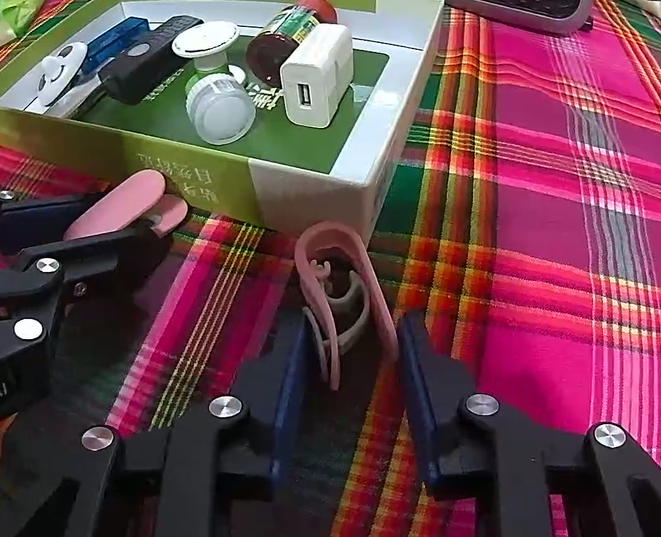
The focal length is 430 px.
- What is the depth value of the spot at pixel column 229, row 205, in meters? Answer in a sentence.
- The range from the camera to the spot at pixel column 229, row 205 is 0.149 meters.
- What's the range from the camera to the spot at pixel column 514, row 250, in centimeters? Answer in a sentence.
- Relative to the camera, the spot at pixel column 514, row 250 sits at a depth of 14.4 centimeters.
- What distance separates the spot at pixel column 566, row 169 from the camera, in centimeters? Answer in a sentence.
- The spot at pixel column 566, row 169 has a depth from the camera of 16.5 centimeters.
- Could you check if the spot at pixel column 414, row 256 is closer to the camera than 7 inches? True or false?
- true
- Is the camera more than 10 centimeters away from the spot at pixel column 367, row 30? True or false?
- true
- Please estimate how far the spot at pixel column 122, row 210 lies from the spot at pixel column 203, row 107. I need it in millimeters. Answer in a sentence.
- The Euclidean distance from the spot at pixel column 122, row 210 to the spot at pixel column 203, row 107 measures 56 millimeters.
